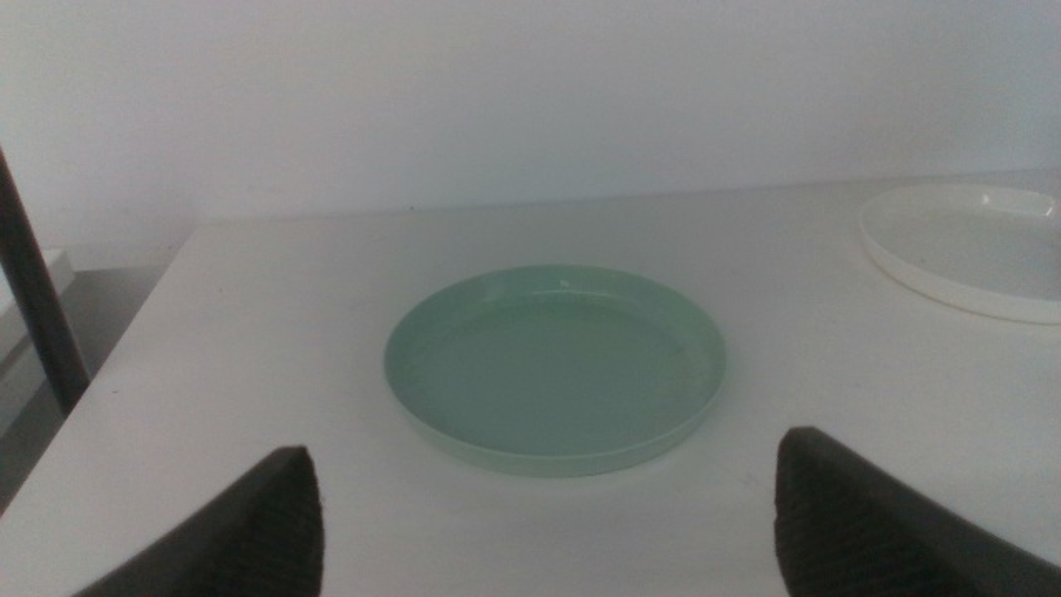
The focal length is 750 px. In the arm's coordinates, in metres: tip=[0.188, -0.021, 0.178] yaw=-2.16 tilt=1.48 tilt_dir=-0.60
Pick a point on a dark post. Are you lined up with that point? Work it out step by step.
Dark post: pixel (37, 282)
Spot straight below the gripper: below the picture
Gap right in the picture: about -0.261 m
Gap up in the picture: about 0.268 m
Picture right, in the arm's axes = (cos(yaw), sin(yaw)) = (cos(-2.16), sin(-2.16)) = (-0.556, -0.831)
Picture up, in the arm's axes = (-sin(yaw), cos(yaw)) = (0.831, -0.556)
Move = gap right * picture right + gap up * picture up = -0.261 * (-0.556, -0.831) + 0.268 * (0.831, -0.556) = (0.368, 0.068) m
Target = tip + move = (0.188, -0.021) + (0.368, 0.068) = (0.556, 0.047) m
Length of the move = sqrt(0.368^2 + 0.068^2) = 0.374 m
Lined up (within 0.02 m)? 0.374 >= 0.02, so no
